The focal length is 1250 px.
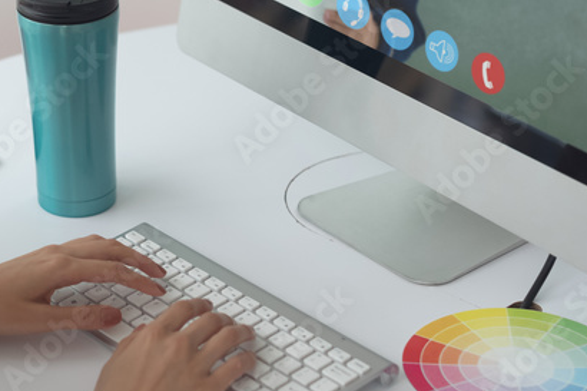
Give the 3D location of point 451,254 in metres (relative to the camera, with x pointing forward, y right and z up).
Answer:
(1.20, 0.15, -0.05)

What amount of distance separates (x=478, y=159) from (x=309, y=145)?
1.09 ft

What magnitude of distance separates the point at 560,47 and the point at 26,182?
0.60 m

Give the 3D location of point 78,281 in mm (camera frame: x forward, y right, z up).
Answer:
(1104, -192, -77)

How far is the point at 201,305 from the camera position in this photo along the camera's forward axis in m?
1.06

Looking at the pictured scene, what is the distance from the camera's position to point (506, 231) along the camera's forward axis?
1.24 m

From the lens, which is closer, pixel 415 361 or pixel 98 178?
pixel 415 361

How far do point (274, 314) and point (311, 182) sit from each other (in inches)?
10.4

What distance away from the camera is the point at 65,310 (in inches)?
42.4

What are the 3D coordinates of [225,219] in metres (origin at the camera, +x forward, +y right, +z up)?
(1.26, -0.07, -0.02)

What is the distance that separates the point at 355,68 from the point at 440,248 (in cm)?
19

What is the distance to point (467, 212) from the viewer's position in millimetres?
1270

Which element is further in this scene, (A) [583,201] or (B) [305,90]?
(B) [305,90]

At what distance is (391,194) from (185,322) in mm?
325

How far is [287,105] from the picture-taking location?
1263 millimetres

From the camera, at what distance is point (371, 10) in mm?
1145

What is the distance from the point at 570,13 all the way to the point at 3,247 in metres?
0.58

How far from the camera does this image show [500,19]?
1.05m

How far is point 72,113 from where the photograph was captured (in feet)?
3.98

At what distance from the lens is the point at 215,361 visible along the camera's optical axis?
39.8 inches
